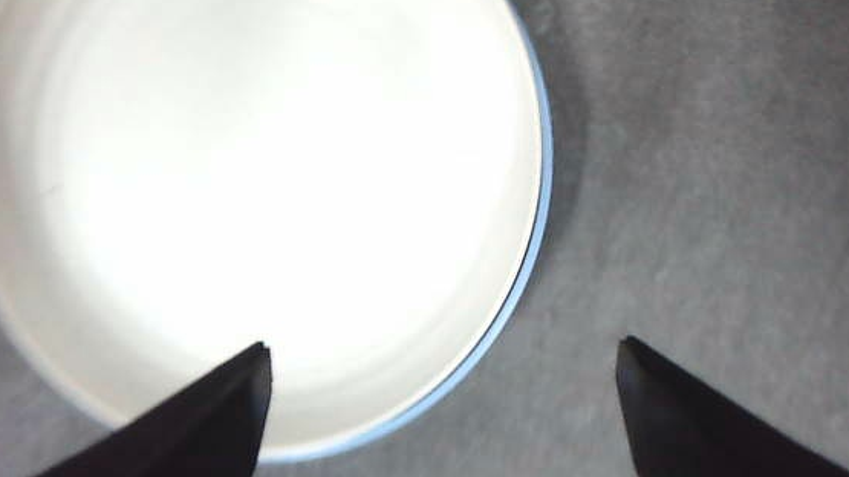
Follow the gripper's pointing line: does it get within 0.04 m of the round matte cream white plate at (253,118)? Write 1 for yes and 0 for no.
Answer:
0
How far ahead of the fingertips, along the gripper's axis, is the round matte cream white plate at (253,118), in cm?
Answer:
15.3
